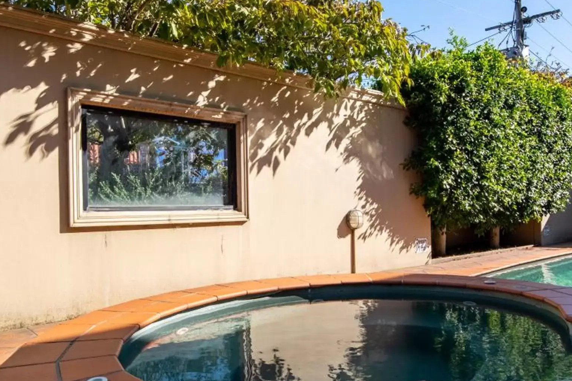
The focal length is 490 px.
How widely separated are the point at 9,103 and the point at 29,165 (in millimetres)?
488

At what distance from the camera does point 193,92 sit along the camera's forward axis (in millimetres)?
4871

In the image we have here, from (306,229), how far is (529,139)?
479 centimetres

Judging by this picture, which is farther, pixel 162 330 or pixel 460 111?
pixel 460 111

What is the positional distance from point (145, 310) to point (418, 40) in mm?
5961

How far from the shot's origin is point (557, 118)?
29.2 feet

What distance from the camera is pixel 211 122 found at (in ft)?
16.7

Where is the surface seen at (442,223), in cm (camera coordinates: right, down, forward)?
(238, 51, 736)

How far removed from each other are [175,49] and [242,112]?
3.05 ft

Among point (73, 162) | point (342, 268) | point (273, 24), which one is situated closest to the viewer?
point (73, 162)

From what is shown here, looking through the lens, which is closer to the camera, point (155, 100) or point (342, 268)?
point (155, 100)

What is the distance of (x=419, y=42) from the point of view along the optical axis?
717cm

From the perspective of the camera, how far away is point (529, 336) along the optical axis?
3.10 metres

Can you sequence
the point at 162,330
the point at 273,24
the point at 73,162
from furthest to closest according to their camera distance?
the point at 273,24, the point at 73,162, the point at 162,330

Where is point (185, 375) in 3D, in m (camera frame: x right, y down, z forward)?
(-0.53, 0.98, 2.57)

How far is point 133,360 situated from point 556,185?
27.8 ft

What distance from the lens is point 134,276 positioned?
442 cm

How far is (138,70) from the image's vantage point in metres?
4.53

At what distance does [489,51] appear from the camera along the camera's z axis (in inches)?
306

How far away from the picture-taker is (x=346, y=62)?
17.9ft

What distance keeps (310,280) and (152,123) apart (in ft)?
6.93

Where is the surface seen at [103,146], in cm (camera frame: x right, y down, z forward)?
(-160, -38, 440)

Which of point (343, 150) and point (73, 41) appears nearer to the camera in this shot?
point (73, 41)
